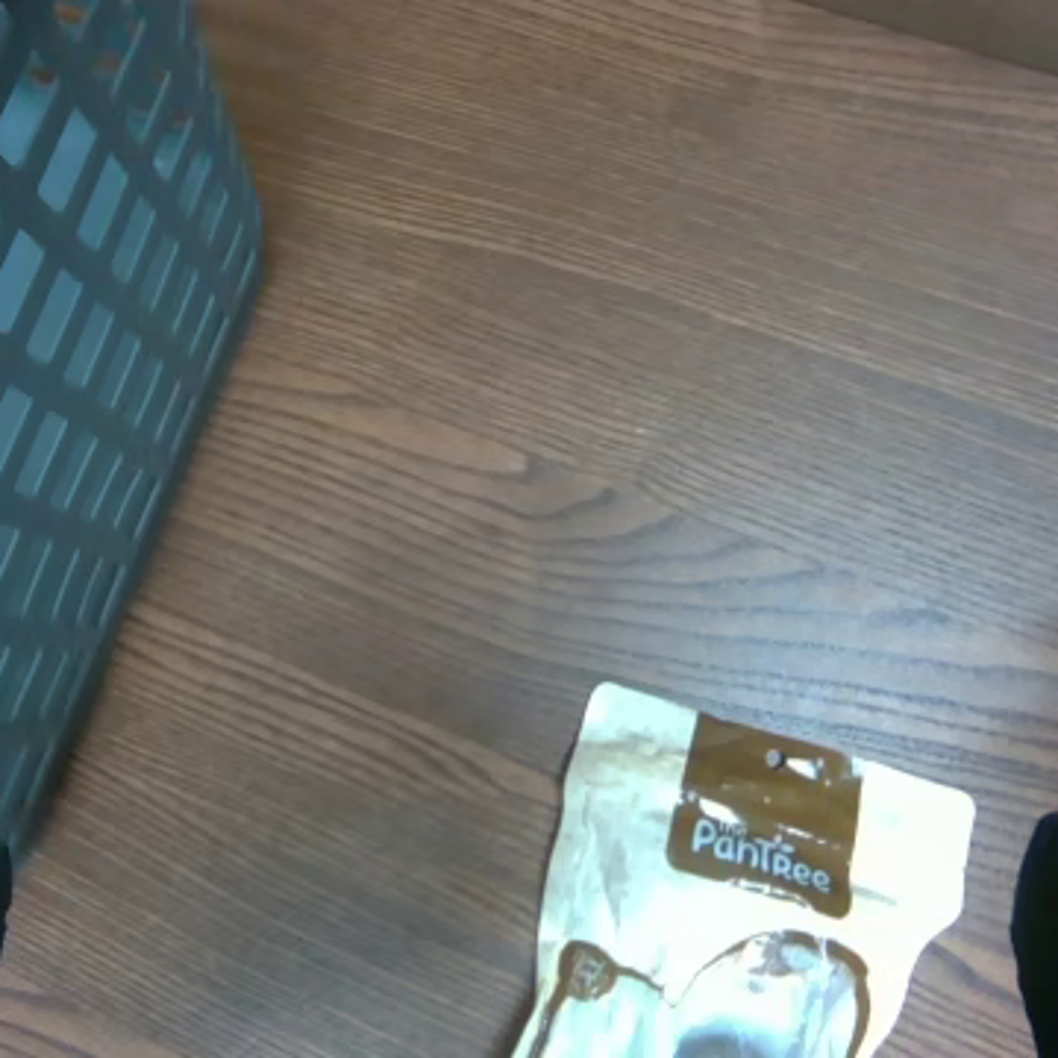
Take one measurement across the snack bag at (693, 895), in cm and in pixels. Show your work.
Physical span ~ 14.8 cm
Edges: (549, 868), (927, 941)
Apparent span = sqrt((927 - 549)**2 + (941 - 868)**2) = 385 px
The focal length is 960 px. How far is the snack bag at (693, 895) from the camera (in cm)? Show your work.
Distance = focal length * physical span / apparent span = 960 * 14.8 / 385 = 36.9 cm
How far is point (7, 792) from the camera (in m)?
0.338
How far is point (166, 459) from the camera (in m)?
0.383
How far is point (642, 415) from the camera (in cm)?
42.0
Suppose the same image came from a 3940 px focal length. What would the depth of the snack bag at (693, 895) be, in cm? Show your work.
Distance = focal length * physical span / apparent span = 3940 * 14.8 / 385 = 151.5 cm
